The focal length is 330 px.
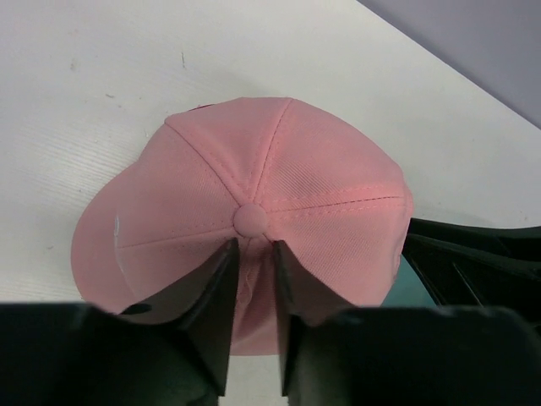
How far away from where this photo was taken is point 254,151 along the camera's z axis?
0.507 feet

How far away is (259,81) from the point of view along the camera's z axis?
1.304 feet

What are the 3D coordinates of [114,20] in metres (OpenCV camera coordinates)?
(-0.157, -0.189, 0.335)

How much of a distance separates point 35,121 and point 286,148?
0.911ft

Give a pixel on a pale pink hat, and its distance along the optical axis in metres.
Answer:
(279, 161), 0.155 metres

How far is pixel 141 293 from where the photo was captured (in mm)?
160

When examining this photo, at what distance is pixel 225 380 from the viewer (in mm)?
94

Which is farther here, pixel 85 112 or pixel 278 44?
pixel 278 44

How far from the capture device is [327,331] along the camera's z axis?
32 mm

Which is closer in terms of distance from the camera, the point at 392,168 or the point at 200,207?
the point at 200,207

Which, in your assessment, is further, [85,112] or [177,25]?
[177,25]

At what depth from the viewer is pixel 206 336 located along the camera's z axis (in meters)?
0.069

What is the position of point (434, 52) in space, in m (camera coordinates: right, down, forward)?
(0.257, -0.240, 0.511)

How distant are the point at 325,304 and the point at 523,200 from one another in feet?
2.272

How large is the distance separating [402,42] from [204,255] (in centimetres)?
48.3

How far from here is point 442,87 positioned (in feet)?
1.697

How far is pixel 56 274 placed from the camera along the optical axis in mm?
315

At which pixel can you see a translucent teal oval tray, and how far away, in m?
(406, 280), 0.480 m

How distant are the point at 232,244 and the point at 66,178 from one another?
26.3cm
